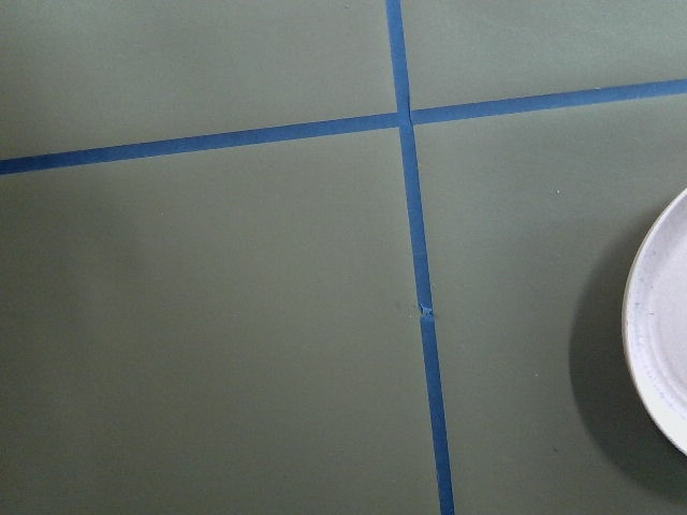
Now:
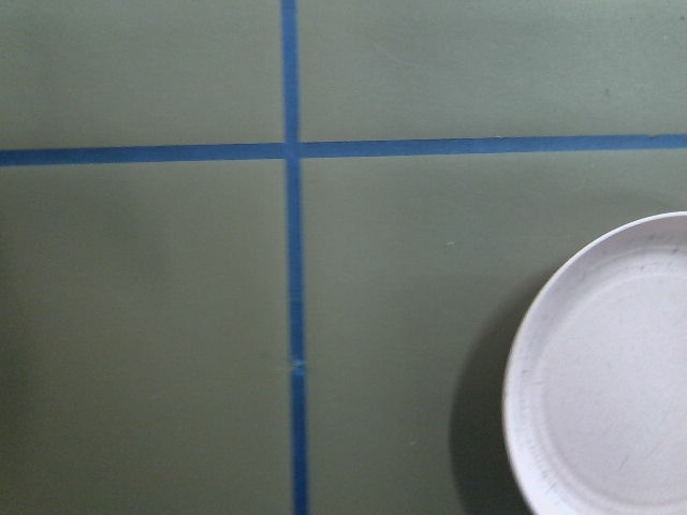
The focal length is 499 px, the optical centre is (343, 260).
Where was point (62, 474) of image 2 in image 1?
[231, 420]
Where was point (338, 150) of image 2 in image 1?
[448, 115]
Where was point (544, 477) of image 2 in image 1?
[663, 398]
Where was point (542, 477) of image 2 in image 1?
[661, 398]
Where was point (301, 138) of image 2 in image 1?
[412, 107]
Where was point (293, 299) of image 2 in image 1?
[417, 254]
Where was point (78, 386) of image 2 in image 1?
[238, 344]
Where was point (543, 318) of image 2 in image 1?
[653, 252]
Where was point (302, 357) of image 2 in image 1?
[430, 305]
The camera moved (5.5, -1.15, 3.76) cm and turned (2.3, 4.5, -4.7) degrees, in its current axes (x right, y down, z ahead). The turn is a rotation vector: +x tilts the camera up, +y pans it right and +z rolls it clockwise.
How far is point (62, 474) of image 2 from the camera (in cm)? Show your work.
In image 1: (231, 420)
Lens distortion: small
With the camera's turn undone = (231, 420) rotated by (-2.3, -4.5, 4.7) degrees = (173, 434)
Shift in x = 173 - 62 = 111 px
Pixels from centre = 173 - 343 = -170 px
Depth = (focal length × move right - pixels from centre × move ahead) / shift = (499 × 5.5 - (-170) × 3.76) / 111 = (2744.5 - (-639.2)) / 111 = 3383.7 / 111 = 30.5 cm
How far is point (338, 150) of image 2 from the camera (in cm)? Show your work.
In image 1: (448, 115)
Lens distortion: small
With the camera's turn undone = (448, 115) rotated by (-2.3, -4.5, 4.7) degrees = (417, 146)
Shift in x = 417 - 338 = 79 px
Pixels from centre = 417 - 343 = 74 px
Depth = (focal length × move right - pixels from centre × move ahead) / shift = (499 × 5.5 - 74 × 3.76) / 79 = (2744.5 - 278.24) / 79 = 2466.26 / 79 = 31.2 cm
